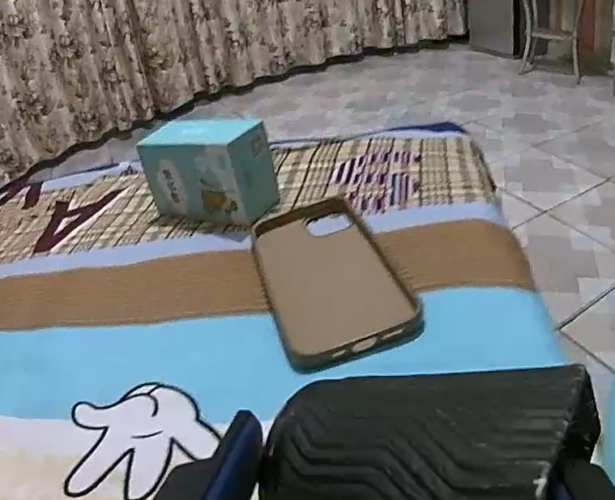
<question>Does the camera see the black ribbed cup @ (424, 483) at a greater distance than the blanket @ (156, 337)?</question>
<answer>Nope</answer>
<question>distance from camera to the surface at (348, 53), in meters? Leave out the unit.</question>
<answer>2.67</answer>
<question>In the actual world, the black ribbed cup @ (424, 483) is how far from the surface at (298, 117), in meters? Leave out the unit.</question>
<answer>2.05</answer>
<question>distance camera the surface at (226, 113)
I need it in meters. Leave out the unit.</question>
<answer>2.30</answer>
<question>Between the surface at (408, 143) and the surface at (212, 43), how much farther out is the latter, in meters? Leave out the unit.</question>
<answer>1.88</answer>
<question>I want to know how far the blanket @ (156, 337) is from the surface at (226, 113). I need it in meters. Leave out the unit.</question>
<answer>2.14</answer>
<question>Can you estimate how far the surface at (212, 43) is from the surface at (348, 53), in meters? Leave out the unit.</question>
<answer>0.78</answer>
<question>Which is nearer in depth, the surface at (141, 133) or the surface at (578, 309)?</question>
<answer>surface at (578, 309)</answer>
